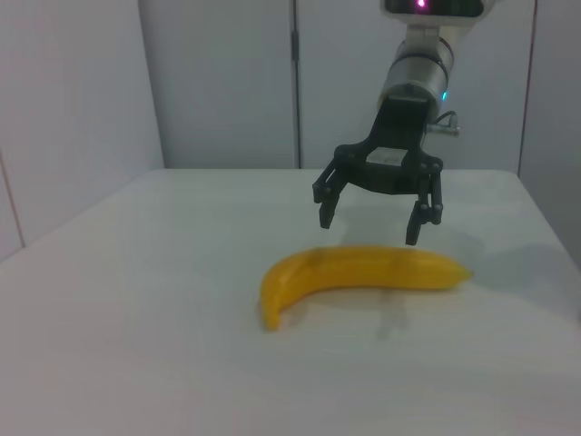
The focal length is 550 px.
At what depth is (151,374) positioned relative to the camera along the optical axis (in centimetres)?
40.4

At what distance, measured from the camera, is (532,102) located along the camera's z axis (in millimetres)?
898

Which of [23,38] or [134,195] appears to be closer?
[23,38]

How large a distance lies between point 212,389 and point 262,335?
0.073 metres

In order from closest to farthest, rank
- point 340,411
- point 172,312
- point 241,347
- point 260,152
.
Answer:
point 340,411
point 241,347
point 172,312
point 260,152

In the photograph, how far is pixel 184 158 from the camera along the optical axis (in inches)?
38.09

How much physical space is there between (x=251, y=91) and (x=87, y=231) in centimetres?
35.9

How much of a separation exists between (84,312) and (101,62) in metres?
0.422

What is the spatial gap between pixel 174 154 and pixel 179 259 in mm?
413

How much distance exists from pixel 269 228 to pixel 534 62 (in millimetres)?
528

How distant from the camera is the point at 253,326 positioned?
1.499ft

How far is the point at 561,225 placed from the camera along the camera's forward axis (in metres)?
0.966

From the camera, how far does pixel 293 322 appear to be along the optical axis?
1.507 feet

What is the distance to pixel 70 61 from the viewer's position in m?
0.715

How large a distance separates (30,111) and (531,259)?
1.869 ft

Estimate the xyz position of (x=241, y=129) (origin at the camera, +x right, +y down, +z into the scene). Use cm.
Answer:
(-7.1, -15.3, 92.5)

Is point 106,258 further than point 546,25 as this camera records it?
No

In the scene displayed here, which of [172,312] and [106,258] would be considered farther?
[106,258]

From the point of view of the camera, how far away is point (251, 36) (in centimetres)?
86.5

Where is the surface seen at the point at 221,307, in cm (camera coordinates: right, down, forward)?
(-5.6, 7.7, 48.9)

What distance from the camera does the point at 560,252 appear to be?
55.9 cm

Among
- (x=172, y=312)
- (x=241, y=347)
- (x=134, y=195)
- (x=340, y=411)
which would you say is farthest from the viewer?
(x=134, y=195)

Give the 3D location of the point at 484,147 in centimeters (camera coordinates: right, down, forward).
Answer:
(33.5, -12.3, 93.4)
